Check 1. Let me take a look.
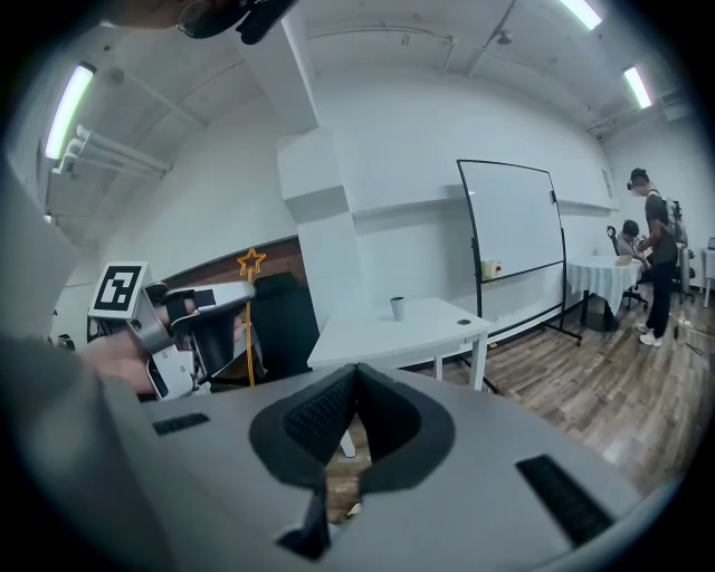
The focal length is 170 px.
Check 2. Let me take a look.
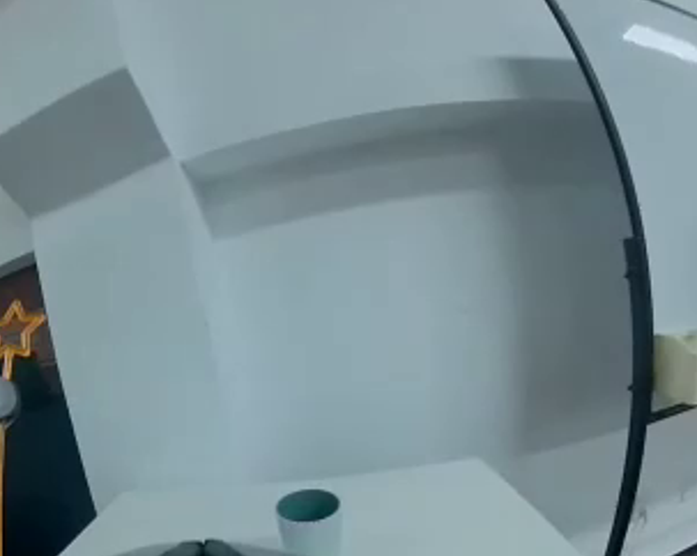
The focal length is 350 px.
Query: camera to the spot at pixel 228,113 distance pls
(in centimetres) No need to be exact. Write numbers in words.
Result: seventy-two centimetres
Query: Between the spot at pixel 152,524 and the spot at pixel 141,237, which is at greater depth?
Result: the spot at pixel 141,237
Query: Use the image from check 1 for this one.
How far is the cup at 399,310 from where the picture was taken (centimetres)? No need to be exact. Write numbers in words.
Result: eighty-six centimetres
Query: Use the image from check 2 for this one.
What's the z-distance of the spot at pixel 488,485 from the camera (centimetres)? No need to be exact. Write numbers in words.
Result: fifty-seven centimetres
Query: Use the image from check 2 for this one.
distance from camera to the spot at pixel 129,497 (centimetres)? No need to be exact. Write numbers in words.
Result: fifty-three centimetres
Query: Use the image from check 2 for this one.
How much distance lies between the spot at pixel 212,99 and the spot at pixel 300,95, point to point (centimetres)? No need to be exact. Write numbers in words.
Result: eighteen centimetres
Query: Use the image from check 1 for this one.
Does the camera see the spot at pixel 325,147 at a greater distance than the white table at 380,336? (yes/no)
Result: yes
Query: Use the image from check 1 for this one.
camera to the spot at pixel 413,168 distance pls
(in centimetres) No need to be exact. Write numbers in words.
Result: one hundred nine centimetres
